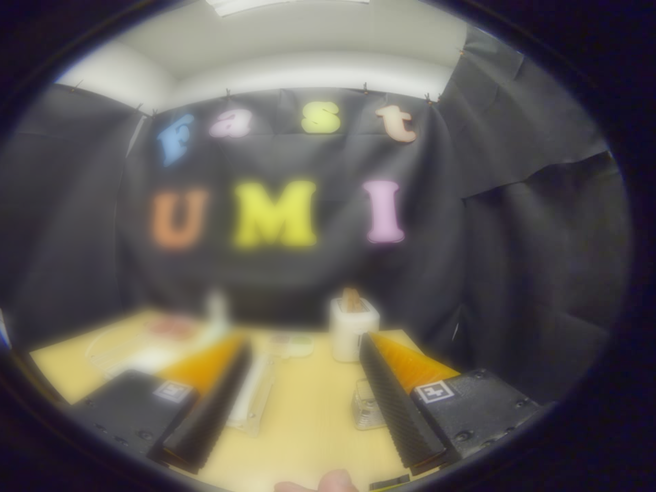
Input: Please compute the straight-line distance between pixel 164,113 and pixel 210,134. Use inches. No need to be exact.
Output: approximately 21 in
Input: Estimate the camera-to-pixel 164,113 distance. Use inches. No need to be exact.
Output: approximately 32 in
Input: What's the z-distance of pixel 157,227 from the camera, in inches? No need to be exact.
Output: approximately 32 in
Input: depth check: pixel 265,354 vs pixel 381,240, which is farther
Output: pixel 381,240
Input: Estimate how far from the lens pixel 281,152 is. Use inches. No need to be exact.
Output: approximately 35 in
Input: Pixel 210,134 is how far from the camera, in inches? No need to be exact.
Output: approximately 34 in
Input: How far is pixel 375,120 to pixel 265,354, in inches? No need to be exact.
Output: approximately 46 in
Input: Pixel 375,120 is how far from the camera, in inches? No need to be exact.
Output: approximately 36 in
